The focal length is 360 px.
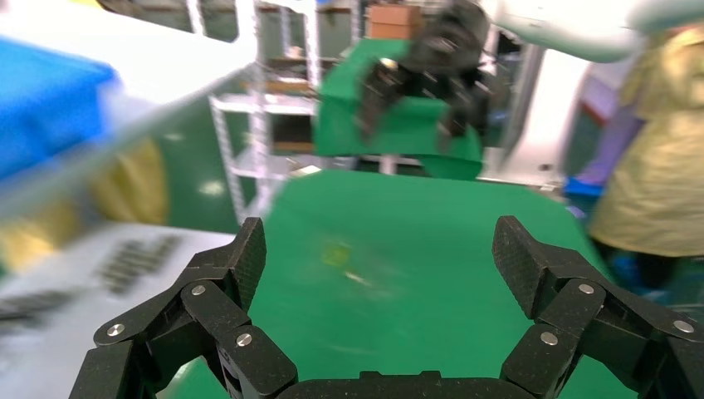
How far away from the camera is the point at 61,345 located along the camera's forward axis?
0.579 m

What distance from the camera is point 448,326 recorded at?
1.667ft

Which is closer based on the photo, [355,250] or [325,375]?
[325,375]

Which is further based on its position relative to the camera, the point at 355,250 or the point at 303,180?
the point at 303,180

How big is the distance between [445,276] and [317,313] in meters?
0.211

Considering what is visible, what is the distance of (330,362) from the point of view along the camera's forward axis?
0.473m

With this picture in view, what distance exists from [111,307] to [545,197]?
865 mm

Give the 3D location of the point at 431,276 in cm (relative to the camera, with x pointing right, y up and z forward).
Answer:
(12.6, -11.7, 58.3)

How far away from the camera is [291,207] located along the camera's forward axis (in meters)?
0.752

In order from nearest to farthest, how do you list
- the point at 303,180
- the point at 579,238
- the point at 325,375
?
1. the point at 325,375
2. the point at 579,238
3. the point at 303,180

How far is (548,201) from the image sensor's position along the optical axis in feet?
2.382

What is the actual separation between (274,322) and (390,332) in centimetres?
16.9

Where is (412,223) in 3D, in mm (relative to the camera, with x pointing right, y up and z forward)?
(113, -37, 693)

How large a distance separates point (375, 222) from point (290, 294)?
0.222 m

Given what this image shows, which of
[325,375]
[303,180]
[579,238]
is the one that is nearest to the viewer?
[325,375]

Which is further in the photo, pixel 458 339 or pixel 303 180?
pixel 303 180

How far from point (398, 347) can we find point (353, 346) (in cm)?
6.1

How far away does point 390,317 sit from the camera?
525mm

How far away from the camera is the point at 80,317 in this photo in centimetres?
62.6

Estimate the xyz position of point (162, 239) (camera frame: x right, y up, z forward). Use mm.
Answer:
(-428, -80, 807)

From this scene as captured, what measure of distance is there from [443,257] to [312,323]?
247 mm

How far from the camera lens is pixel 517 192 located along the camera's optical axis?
0.760m

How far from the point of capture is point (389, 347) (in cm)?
48.6
